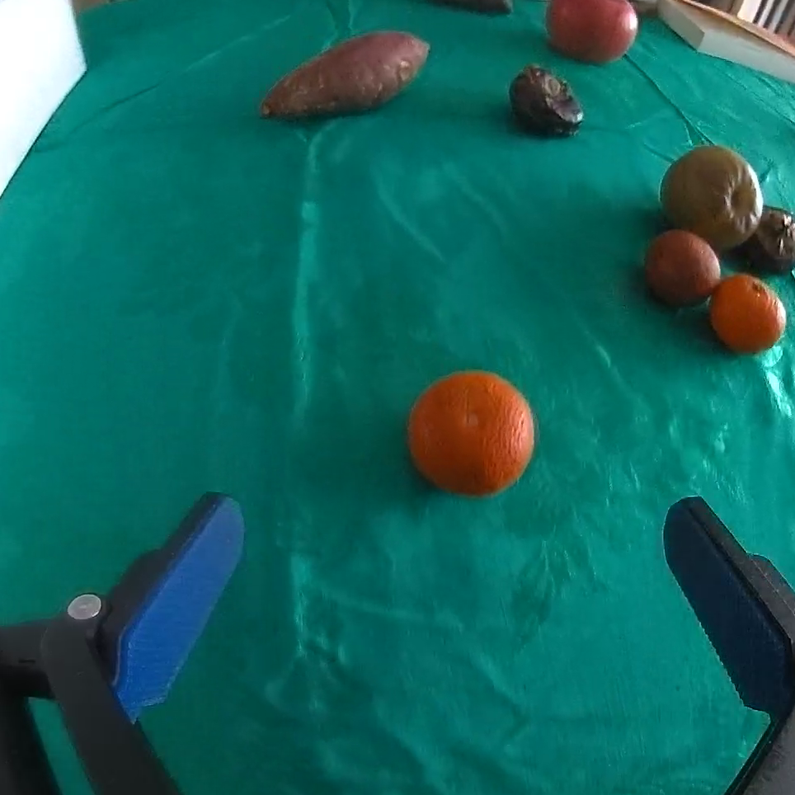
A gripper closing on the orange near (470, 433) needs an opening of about 35 millimeters.
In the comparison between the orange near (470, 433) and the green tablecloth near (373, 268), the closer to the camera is the orange.
